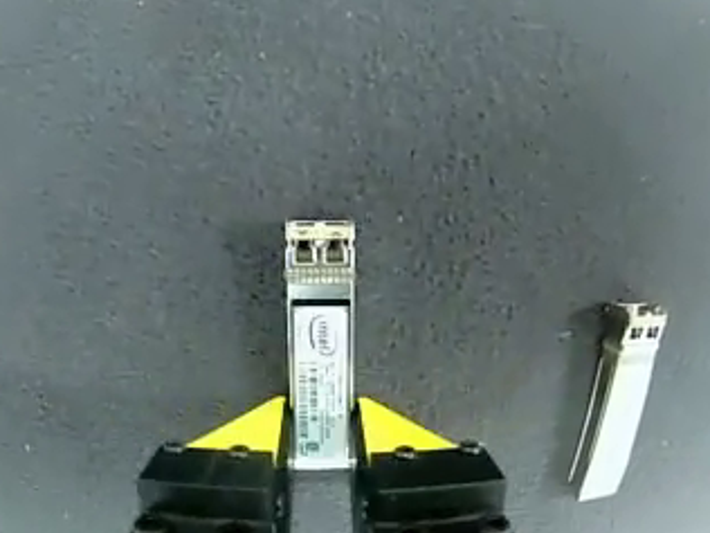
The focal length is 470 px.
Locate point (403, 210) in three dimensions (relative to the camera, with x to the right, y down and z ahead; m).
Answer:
(0.011, -0.013, 0.108)

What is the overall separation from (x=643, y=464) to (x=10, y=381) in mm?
191

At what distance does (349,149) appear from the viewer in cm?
10.5

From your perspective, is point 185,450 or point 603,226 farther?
point 603,226

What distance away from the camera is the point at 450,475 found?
0.078 metres

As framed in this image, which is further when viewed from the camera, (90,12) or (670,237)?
(670,237)

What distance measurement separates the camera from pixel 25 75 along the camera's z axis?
92 millimetres

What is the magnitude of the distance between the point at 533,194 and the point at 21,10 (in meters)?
0.145

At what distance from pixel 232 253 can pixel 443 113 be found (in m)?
0.059

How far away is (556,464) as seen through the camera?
12.0 centimetres

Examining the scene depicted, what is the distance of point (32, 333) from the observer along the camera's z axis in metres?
0.099

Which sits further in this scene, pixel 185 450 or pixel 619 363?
pixel 619 363

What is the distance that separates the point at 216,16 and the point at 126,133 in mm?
35

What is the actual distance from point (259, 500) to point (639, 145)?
0.128 m

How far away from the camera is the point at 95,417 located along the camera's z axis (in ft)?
0.338

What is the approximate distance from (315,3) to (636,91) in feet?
0.307

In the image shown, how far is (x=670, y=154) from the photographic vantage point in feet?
0.380

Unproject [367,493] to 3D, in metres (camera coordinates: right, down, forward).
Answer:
(0.003, 0.041, 0.078)

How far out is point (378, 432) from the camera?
9.2 cm

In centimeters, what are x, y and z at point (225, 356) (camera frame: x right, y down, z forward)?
(-3.0, 2.1, 10.6)

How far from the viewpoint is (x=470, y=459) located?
8.3 centimetres
